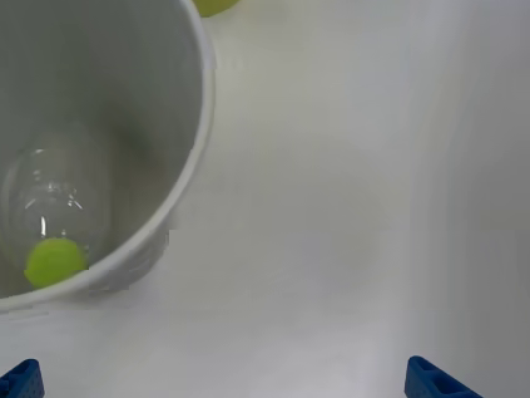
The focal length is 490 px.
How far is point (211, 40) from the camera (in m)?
0.493
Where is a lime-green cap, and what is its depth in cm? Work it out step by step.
Position in the image: (48, 261)
Edges: (25, 274), (78, 247)
Apparent size = sqrt((78 - 25)^2 + (274 - 247)^2) = 59 px
Actual size: about 3.1 cm
Distance = focal length * actual size / apparent size = 490 * 3.1 / 59 = 25.7 cm
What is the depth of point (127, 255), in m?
0.208
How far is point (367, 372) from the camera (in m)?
0.430
